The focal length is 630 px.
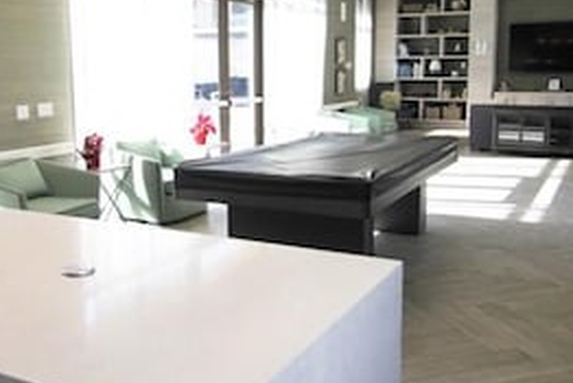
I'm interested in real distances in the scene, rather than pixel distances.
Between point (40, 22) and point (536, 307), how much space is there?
3.94 meters

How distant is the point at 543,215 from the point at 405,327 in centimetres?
304

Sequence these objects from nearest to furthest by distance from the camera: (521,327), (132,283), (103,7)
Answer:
(132,283)
(521,327)
(103,7)

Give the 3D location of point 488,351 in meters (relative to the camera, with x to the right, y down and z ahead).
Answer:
(1.00, 0.78, 3.24)

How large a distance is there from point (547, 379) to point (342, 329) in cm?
189

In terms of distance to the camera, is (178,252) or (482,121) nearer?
(178,252)

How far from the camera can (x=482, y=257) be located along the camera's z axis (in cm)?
469

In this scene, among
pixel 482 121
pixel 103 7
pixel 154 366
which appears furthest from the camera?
pixel 482 121

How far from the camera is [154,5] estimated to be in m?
5.56

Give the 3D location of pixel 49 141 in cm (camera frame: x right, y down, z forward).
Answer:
(-185, -40, 489)

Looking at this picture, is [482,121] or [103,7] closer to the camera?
[103,7]

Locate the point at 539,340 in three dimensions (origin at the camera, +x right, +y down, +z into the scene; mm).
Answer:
(1293, 750, 3363)

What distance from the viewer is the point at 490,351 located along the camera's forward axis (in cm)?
324

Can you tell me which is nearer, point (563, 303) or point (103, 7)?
point (563, 303)

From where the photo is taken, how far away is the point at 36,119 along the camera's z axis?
4745mm

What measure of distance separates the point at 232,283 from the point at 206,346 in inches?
15.0

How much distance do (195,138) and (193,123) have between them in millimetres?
448

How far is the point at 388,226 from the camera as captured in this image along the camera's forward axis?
5315 mm

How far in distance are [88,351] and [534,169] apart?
8196 mm

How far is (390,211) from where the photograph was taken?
5253mm

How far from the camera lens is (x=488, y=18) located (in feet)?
36.5

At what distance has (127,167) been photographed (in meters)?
5.19

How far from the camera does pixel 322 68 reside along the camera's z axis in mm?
8998
